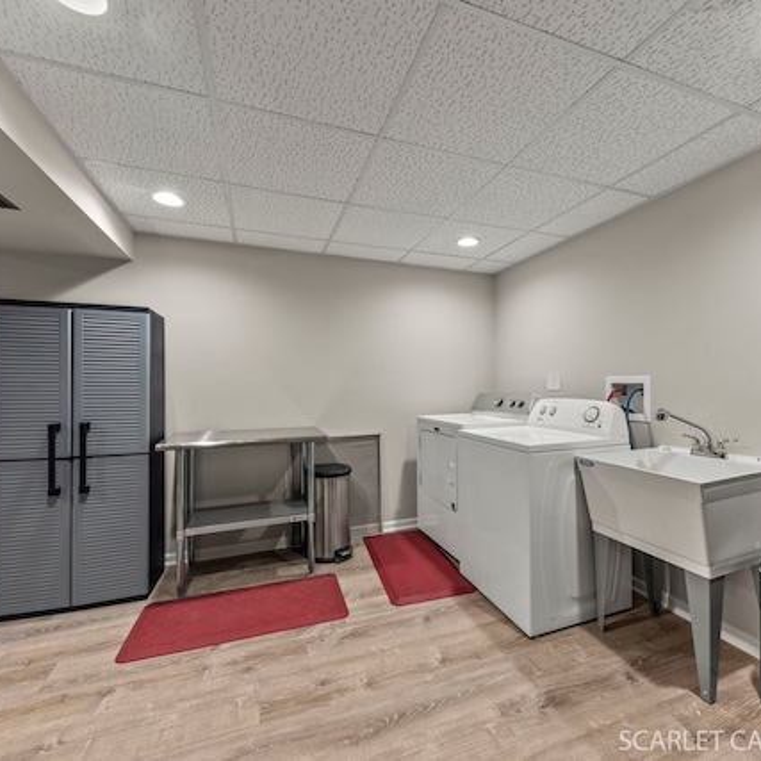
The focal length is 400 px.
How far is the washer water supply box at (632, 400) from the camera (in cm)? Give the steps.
Edge pixels: (606, 395), (651, 395)
Actual size ≈ 28.1 cm
Apparent size = 651 − 606 = 45 px
Distance from the camera = focal length × actual size ÷ apparent size = 400 × 28.1 ÷ 45 = 249.8 cm
